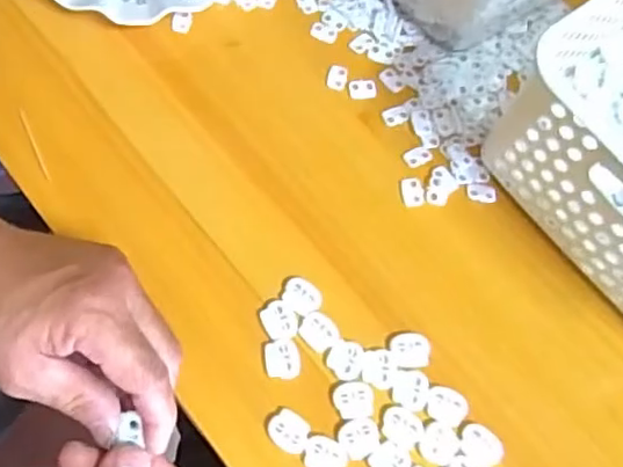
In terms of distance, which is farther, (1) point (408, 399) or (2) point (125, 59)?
(2) point (125, 59)

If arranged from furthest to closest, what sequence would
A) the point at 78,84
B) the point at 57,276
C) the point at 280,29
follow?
the point at 280,29, the point at 78,84, the point at 57,276

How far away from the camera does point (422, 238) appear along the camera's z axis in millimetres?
454

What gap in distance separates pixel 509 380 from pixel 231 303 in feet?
0.551

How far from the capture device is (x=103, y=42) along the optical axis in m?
0.456

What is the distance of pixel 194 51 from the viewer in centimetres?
47.2

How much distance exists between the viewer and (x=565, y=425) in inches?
16.90

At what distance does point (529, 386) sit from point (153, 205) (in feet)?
0.811

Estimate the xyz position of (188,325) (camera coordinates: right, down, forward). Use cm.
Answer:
(-7.4, 5.4, 40.5)

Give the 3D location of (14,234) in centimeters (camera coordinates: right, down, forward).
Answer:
(-14.9, 0.1, 32.4)

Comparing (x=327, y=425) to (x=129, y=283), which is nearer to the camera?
(x=129, y=283)

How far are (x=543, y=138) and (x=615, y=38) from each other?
0.123 meters

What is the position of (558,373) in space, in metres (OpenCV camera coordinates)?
(0.141, 0.081, 0.440)

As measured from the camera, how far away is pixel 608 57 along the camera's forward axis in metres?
0.480

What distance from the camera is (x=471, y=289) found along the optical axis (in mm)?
447

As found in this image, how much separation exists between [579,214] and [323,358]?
6.64 inches

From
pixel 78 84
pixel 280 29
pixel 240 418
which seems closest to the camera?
pixel 240 418

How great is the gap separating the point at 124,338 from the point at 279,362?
4.84 inches

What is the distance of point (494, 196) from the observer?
1.557ft

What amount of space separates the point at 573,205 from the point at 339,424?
0.184 meters

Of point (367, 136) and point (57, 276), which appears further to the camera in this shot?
point (367, 136)

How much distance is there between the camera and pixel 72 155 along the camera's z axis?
0.421 meters

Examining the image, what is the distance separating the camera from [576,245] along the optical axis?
445mm
